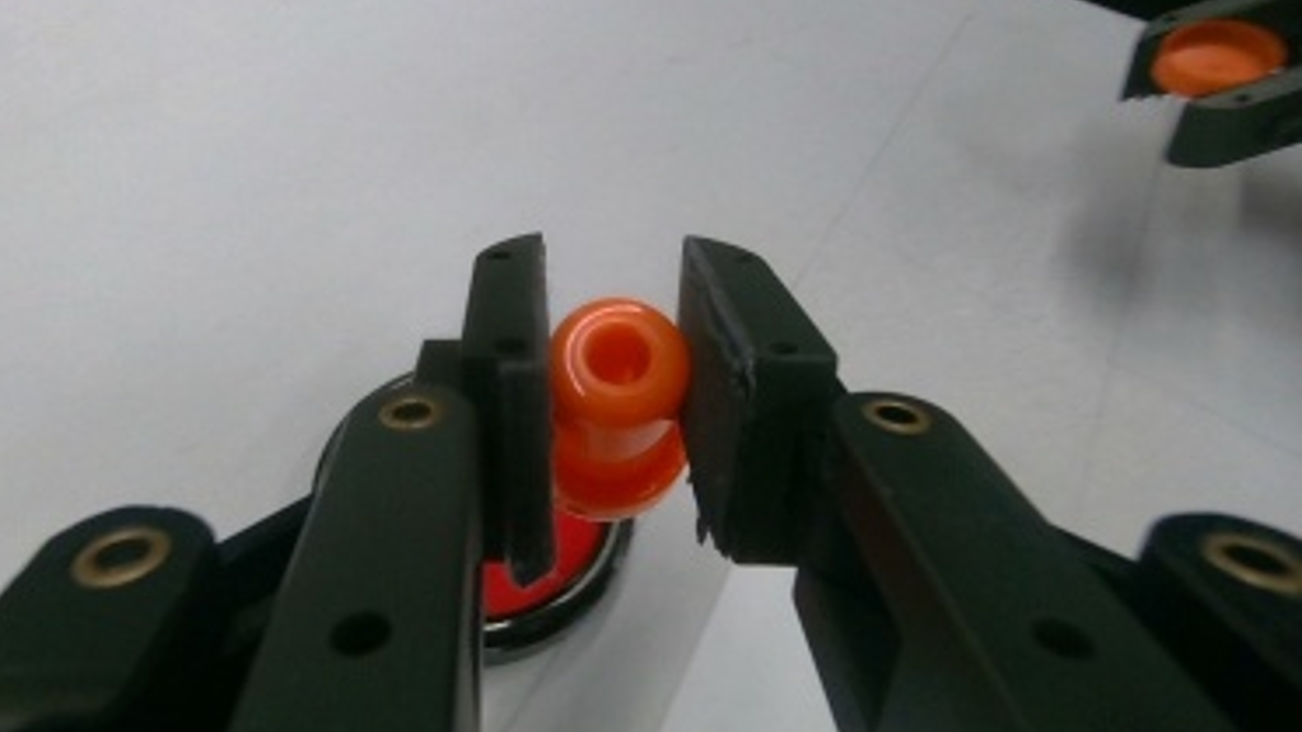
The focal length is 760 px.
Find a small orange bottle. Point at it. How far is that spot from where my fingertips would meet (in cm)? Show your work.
Where the fingertips would meet: at (593, 342), depth ≈ 10.8 cm
Small orange bottle: at (617, 351), depth ≈ 10.4 cm
Ahead = object depth − fingertip depth = 10.4 − 10.8 = -0.4 cm
Right of the fingertips ≈ 0.3 cm
Down from the fingertips ≈ 0.1 cm
Straight-line distance = √(ahead² + right² + down²) = √((-0.4)² + 0.3² + 0.1²) = 0.5 cm
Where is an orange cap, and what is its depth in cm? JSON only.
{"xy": [1223, 54], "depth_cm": 21.3}
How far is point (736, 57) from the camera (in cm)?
30.1
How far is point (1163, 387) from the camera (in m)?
0.225
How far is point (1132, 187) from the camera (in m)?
0.285
